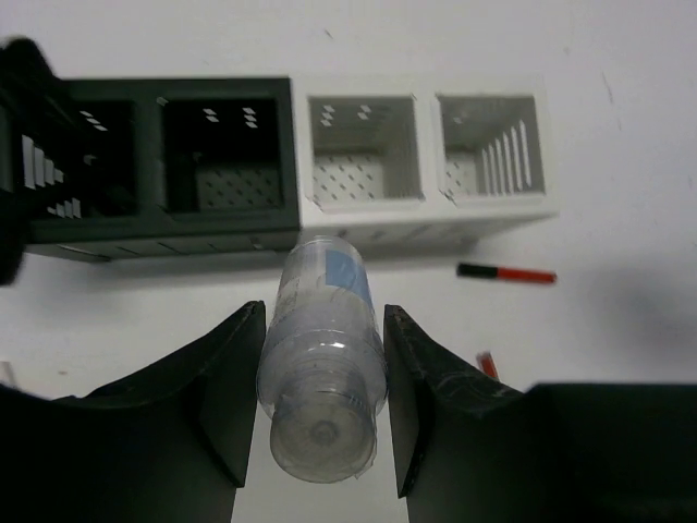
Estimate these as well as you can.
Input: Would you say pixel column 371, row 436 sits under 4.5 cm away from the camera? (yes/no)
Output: No
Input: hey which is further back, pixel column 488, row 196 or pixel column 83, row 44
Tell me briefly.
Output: I'd go with pixel column 83, row 44.
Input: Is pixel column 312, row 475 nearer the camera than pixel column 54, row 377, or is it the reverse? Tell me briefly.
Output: Pixel column 312, row 475 is closer.
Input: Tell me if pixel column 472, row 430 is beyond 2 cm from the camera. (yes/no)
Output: Yes
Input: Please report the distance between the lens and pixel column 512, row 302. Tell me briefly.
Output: I'd say 43.6 cm.
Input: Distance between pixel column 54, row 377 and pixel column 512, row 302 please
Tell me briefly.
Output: 43.8 cm
